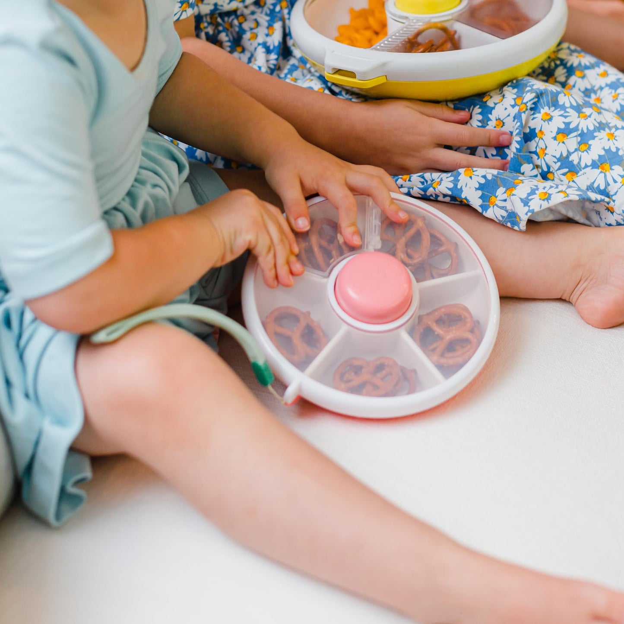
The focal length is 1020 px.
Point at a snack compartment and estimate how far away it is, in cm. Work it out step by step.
Location: (376, 365)
Endpoints: (308, 371), (444, 377)
Size in the image = sqrt((444 - 308)^2 + (377 - 371)^2) = 136 px
Actual size: about 11.4 cm
Distance from the camera = focal length * actual size / size in the image = 1020 * 11.4 / 136 = 85.5 cm
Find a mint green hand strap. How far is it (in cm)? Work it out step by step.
Location: (196, 315)
Endpoints: (95, 332), (259, 347)
Size in the image = sqrt((259 - 95)^2 + (347 - 332)^2) = 165 px
Actual size: about 12.9 cm
Distance from the camera = focal length * actual size / size in the image = 1020 * 12.9 / 165 = 79.7 cm
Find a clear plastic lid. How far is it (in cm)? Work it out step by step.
Location: (382, 311)
Endpoints: (252, 332), (496, 292)
Size in the image = sqrt((496 - 252)^2 + (332 - 292)^2) = 247 px
Actual size: about 21.1 cm
Distance from the camera = focal length * actual size / size in the image = 1020 * 21.1 / 247 = 87.1 cm
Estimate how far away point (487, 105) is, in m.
0.994
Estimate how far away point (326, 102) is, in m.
1.017
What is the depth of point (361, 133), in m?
1.019
